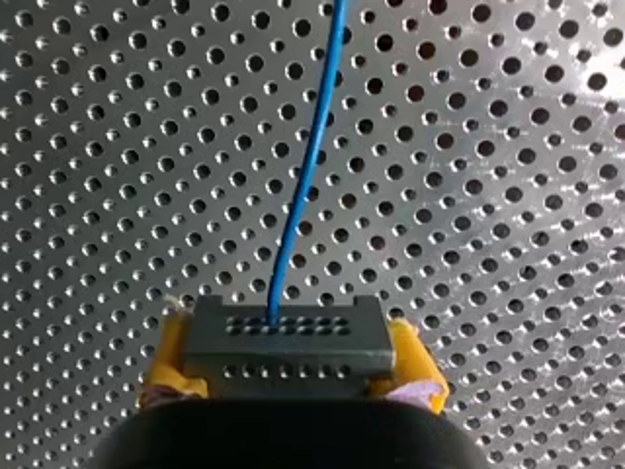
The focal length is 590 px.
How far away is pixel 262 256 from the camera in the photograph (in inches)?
13.06

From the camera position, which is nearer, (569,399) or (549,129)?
(549,129)

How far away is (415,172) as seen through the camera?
306 mm

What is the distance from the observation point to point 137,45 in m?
0.297

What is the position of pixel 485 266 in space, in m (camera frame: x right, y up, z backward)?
(0.093, -0.018, -0.324)

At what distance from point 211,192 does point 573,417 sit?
24.4 centimetres

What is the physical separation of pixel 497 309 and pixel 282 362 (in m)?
0.236

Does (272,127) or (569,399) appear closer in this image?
(272,127)

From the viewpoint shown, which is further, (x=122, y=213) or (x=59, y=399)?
(x=59, y=399)

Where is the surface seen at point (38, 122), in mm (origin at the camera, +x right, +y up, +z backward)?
(-148, 61, -313)

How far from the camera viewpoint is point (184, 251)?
331mm

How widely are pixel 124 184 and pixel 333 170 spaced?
0.379 feet

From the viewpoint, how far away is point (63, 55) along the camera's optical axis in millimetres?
299

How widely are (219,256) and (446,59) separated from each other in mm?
156

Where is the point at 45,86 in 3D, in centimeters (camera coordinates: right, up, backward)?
(-14.1, 7.8, -30.8)

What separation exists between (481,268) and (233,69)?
0.166m

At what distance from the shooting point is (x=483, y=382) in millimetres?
344

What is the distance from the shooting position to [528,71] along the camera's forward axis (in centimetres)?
28.6

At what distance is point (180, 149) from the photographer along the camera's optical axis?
31.1 cm

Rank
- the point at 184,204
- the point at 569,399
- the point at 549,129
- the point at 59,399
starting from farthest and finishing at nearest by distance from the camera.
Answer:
the point at 59,399, the point at 569,399, the point at 184,204, the point at 549,129

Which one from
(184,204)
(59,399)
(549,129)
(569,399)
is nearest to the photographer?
(549,129)

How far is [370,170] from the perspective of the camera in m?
0.307

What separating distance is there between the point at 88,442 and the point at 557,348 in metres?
0.300
